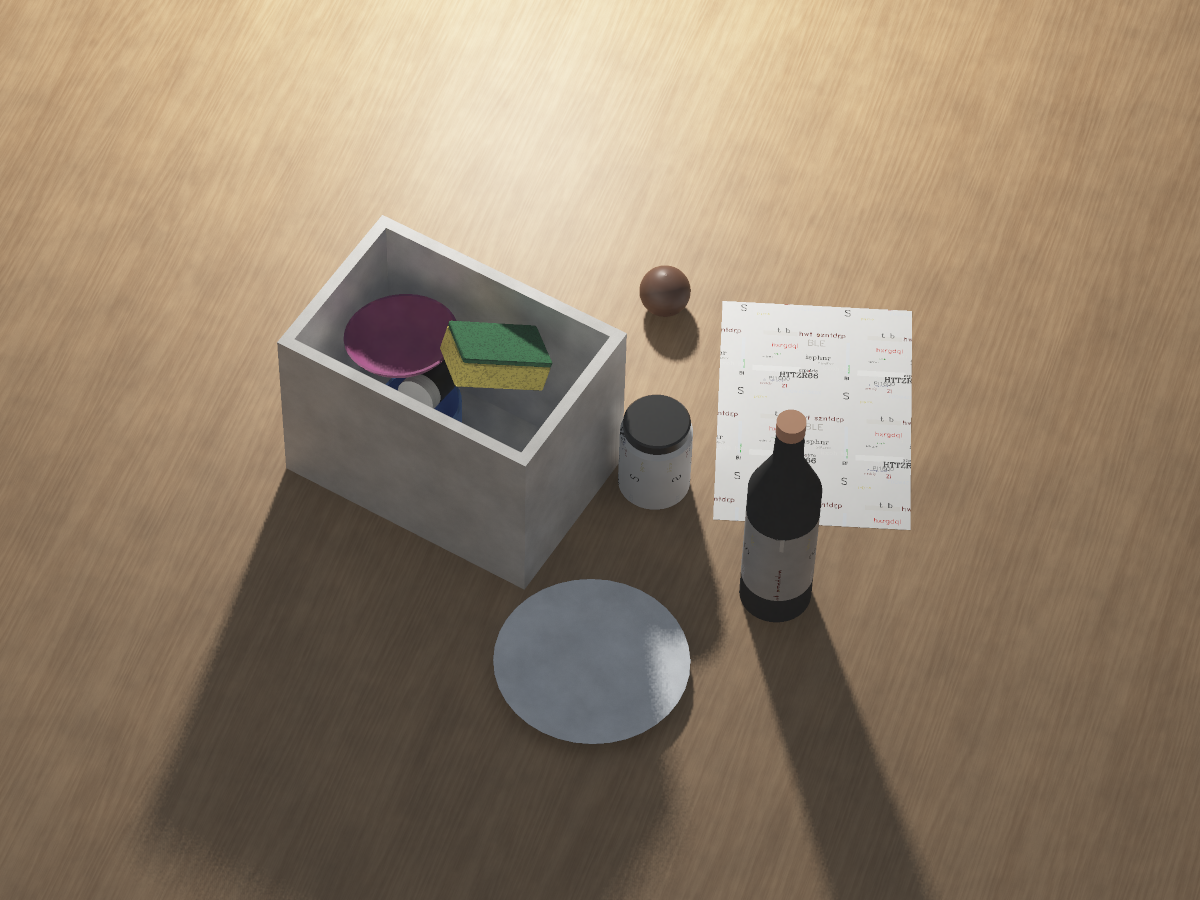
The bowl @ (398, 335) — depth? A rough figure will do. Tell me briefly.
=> The bowl @ (398, 335) is at a depth of 432 centimeters.
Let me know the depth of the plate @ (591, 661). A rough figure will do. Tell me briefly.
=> The depth of the plate @ (591, 661) is 425 centimeters.
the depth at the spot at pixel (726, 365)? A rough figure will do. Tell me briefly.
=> The distance from the camera to the spot at pixel (726, 365) is 449 centimeters.
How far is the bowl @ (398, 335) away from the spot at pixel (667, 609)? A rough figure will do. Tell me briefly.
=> The bowl @ (398, 335) and the spot at pixel (667, 609) sit about 41 centimeters from each other.
